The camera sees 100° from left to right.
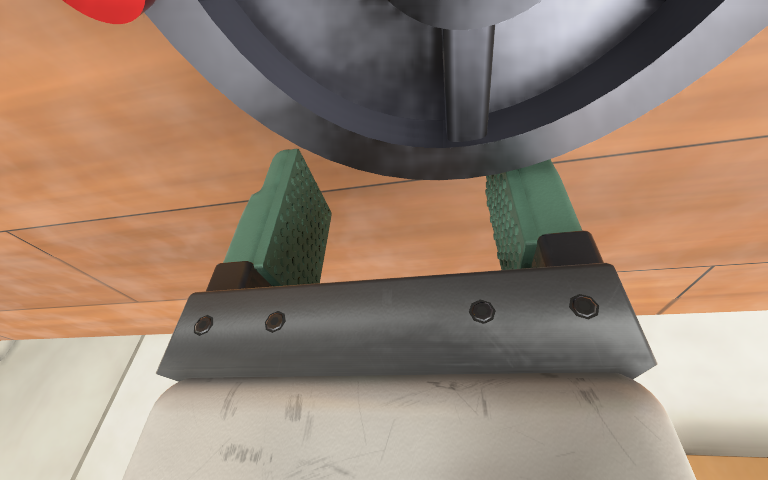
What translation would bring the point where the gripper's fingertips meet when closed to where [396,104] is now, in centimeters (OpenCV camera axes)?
(-0.2, -0.9, -4.3)

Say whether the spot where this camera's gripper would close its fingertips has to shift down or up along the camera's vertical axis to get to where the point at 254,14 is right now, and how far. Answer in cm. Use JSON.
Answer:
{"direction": "up", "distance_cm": 2.2}

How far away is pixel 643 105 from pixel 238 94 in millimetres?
89

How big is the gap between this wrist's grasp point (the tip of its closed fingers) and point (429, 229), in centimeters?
9.2

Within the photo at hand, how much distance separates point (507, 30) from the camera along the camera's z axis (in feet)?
0.231

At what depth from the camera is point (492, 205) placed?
0.118m

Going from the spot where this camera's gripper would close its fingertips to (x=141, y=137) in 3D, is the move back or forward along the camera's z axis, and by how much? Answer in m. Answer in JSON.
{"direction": "forward", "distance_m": 0.035}

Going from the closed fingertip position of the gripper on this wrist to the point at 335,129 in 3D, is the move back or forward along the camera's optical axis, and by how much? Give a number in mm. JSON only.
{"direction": "back", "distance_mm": 50}

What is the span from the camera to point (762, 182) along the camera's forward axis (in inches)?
6.72

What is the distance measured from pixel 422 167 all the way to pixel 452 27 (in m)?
0.039

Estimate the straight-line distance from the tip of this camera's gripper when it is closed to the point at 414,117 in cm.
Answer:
4.1

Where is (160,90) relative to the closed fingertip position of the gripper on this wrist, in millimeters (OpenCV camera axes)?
(-105, -39, 14)

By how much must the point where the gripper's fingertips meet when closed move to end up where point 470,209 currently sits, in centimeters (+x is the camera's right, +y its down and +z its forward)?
(4.7, 0.8, 6.9)

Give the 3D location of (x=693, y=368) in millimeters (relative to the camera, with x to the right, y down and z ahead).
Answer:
(1053, 437, 1099)

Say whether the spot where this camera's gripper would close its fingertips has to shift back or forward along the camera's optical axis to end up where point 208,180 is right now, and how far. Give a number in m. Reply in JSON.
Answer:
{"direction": "forward", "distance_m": 0.058}

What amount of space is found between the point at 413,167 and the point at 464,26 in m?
0.040

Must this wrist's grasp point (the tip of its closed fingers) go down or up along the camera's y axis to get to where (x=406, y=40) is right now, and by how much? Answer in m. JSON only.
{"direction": "up", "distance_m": 0.018}

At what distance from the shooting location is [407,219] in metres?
0.207

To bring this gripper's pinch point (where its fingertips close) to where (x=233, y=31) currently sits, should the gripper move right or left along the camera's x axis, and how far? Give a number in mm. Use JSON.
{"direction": "left", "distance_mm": 36}

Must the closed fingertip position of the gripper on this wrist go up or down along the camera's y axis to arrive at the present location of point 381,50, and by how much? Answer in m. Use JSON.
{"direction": "up", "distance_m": 0.017}
